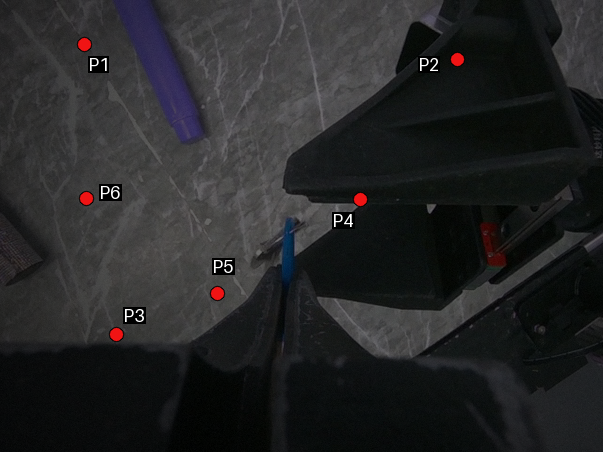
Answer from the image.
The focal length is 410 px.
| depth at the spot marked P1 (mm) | 418 |
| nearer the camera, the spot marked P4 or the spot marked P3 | spot marked P4 |
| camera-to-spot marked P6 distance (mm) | 420 |
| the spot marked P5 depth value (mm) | 437 |
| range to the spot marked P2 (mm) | 139 |
